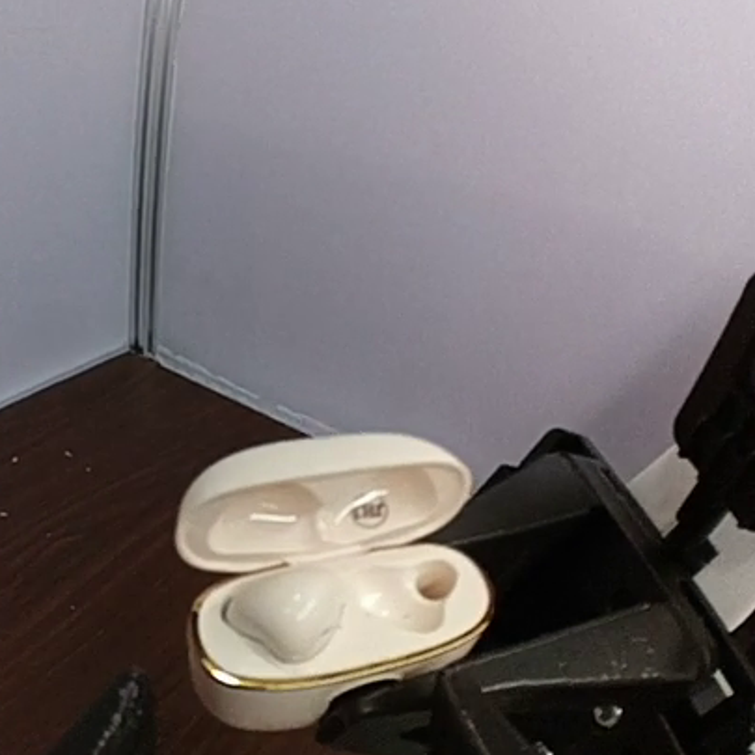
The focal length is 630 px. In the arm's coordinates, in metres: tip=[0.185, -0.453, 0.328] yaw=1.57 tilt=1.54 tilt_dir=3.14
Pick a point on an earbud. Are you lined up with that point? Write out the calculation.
Earbud: at (289, 610)
Spot straight below the gripper: (292, 702)
Offset right in the image ≈ -0.003 m
Offset up in the image ≈ 0.003 m
Image right, in the arm's axes = (cos(yaw), sin(yaw)) = (cos(1.57), sin(1.57)) = (0.001, 1.000)
Image up, in the arm's axes = (-sin(yaw), cos(yaw)) = (-1.000, 0.001)
Move = offset right · image right + offset up · image up = -0.003 · (0.001, 1.000) + 0.003 · (-1.000, 0.001) = (-0.003, -0.003) m
New position = tip + move = (0.185, -0.453) + (-0.003, -0.003) = (0.182, -0.456) m
Length of the move = √((-0.003)² + (-0.003)²) = 0.004 m
Lined up (within 0.02 m)? 0.004 < 0.02, so yes
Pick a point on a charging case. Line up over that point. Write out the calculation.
Charging case: at (293, 517)
Spot straight below the gripper: (292, 702)
Offset right in the image ≈ -0.003 m
Offset up in the image ≈ 0.023 m
Image right, in the arm's axes = (cos(yaw), sin(yaw)) = (cos(1.57), sin(1.57)) = (0.001, 1.000)
Image up, in the arm's axes = (-sin(yaw), cos(yaw)) = (-1.000, 0.001)
Move = offset right · image right + offset up · image up = -0.003 · (0.001, 1.000) + 0.023 · (-1.000, 0.001) = (-0.023, -0.003) m
New position = tip + move = (0.185, -0.453) + (-0.023, -0.003) = (0.162, -0.456) m
Length of the move = √((-0.023)² + (-0.003)²) = 0.023 m
Lined up before moving (within 0.02 m)? 0.023 ≥ 0.02, so no
